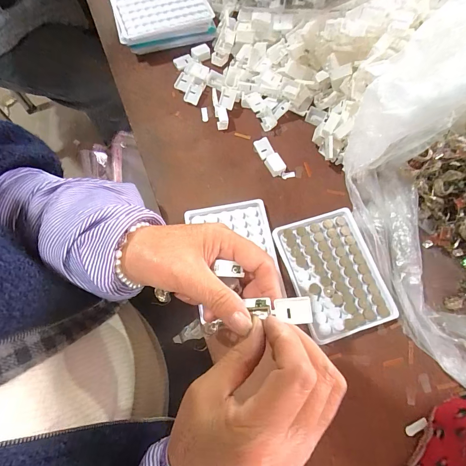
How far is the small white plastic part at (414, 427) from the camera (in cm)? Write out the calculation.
Edges: (405, 433), (427, 421)
Actual size: about 2.5 cm
Apparent size = sqrt((427 - 405)^2 + (433 - 421)^2) = 25 px
Focal length: about 290 px
Distance = focal length * actual size / apparent size = 290 * 2.5 / 25 = 29.0 cm
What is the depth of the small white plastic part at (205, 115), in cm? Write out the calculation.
Edges: (203, 107), (205, 122)
Actual size: about 2.1 cm
Apparent size = sqrt((205 - 203)^2 + (122 - 107)^2) = 15 px
Distance = focal length * actual size / apparent size = 290 * 2.1 / 15 = 40.6 cm
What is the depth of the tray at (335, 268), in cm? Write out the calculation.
Edges: (311, 217), (357, 333)
Actual size: about 13.8 cm
Apparent size = sqrt((357 - 311)^2 + (333 - 217)^2) = 125 px
Distance = focal length * actual size / apparent size = 290 * 13.8 / 125 = 32.0 cm
